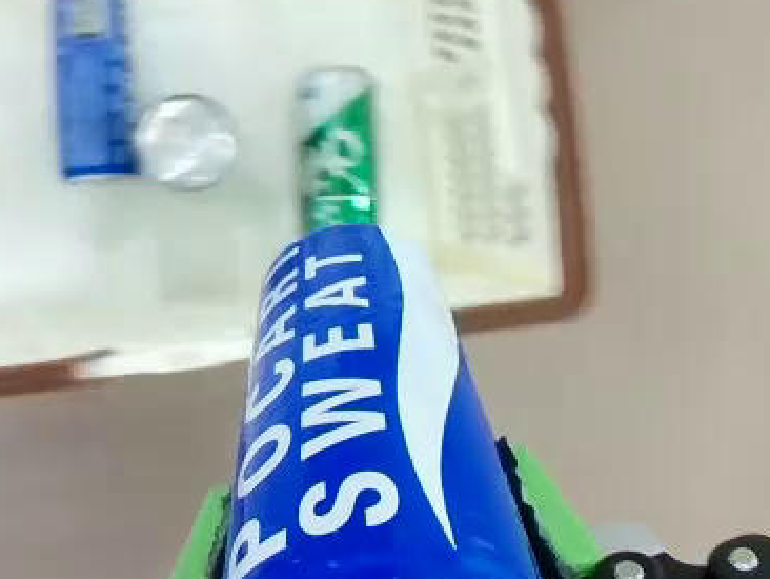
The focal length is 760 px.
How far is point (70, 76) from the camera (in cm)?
43.3
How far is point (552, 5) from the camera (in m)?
0.332
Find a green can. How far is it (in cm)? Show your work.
Pixel: (337, 148)
Edge pixels: (300, 149), (376, 148)
Span in the image = sqrt((376 - 300)**2 + (149 - 148)**2) = 76 px
Actual span ~ 4.9 cm
Depth = focal length * actual span / span in the image = 760 * 4.9 / 76 = 49.0 cm
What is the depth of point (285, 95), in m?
0.508
